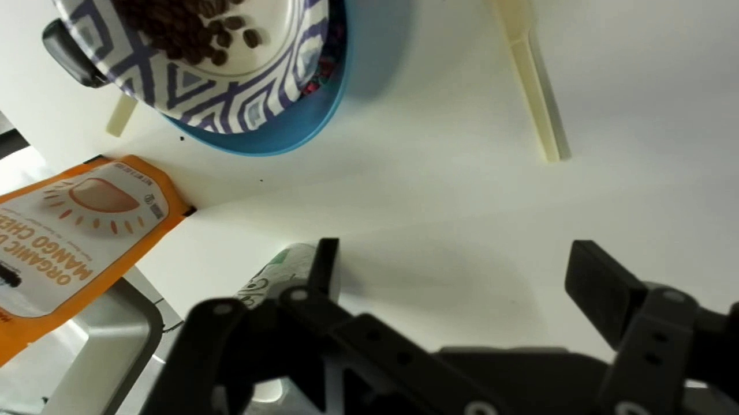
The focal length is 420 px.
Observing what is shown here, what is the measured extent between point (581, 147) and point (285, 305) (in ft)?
0.781

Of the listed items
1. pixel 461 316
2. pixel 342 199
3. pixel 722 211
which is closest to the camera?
pixel 722 211

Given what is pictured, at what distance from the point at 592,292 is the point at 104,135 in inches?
18.24

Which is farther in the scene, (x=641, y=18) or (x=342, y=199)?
(x=342, y=199)

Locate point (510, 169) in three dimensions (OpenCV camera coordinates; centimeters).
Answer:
(9.8, -2.8, 30.1)

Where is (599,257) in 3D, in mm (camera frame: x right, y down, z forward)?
(75, 16, 140)

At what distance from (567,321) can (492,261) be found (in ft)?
0.282

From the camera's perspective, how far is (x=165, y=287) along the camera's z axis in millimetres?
567

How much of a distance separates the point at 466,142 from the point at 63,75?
1.260ft

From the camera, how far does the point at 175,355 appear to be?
0.300 feet

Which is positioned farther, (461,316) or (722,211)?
(461,316)

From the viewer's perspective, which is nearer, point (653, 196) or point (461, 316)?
point (653, 196)

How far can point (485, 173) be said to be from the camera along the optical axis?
30.9cm

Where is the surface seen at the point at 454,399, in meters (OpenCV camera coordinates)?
(0.014, 0.032, 0.071)

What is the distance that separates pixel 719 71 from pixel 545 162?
0.331ft

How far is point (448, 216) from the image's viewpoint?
0.342 metres

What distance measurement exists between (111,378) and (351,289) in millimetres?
1158

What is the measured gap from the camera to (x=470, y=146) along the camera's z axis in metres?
0.301

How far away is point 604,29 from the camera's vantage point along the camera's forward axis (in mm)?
235

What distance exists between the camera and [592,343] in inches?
14.40

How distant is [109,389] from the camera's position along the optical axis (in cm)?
120.1

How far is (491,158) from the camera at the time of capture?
11.84 inches

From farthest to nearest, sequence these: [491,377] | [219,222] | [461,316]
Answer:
[219,222]
[461,316]
[491,377]
